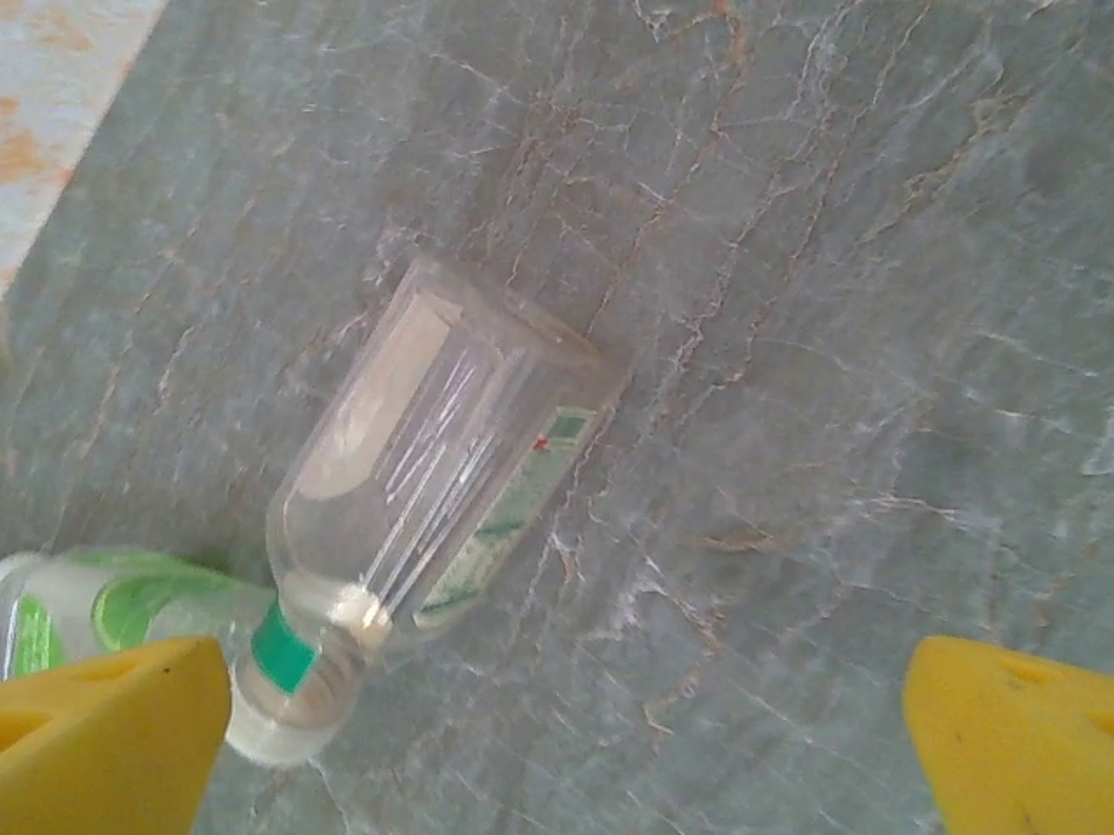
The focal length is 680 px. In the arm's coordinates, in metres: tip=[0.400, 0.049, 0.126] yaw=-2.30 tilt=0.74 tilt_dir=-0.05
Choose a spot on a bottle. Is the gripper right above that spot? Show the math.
Bottle: at (474, 399)
Where the gripper would land: (760, 572)
Gap right in the image: about -0.054 m
Gap up in the image: about 0.046 m
Image right, in the arm's axes = (cos(yaw), sin(yaw)) = (cos(-2.30), sin(-2.30)) = (-0.666, -0.746)
Image up, in the arm's axes = (-sin(yaw), cos(yaw)) = (0.746, -0.666)
Move = gap right * image right + gap up * image up = -0.054 * (-0.666, -0.746) + 0.046 * (0.746, -0.666) = (0.070, 0.010) m
Target = tip + move = (0.400, 0.049) + (0.070, 0.010) = (0.470, 0.059) m
Length of the move = sqrt(0.070^2 + 0.010^2) = 0.071 m
Lined up (within 0.02 m)? 0.071 >= 0.02, so no
